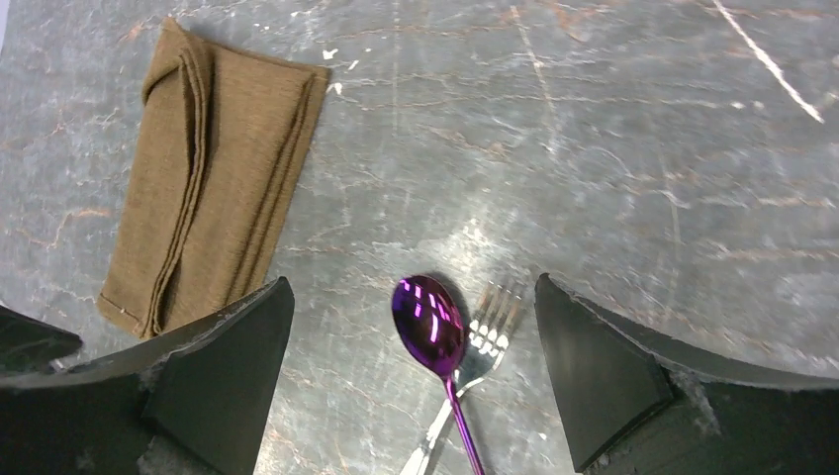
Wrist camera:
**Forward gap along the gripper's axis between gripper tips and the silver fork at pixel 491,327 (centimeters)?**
2.5 centimeters

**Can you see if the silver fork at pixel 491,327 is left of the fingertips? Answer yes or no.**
No

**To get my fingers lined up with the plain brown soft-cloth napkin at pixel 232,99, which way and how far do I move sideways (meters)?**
Left: 0.131 meters

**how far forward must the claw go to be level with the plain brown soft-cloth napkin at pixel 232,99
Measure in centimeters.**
18.8 centimeters

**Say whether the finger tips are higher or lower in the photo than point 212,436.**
Higher

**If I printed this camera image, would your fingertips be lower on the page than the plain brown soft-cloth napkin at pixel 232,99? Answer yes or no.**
Yes

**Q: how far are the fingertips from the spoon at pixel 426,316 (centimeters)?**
7.5 centimeters

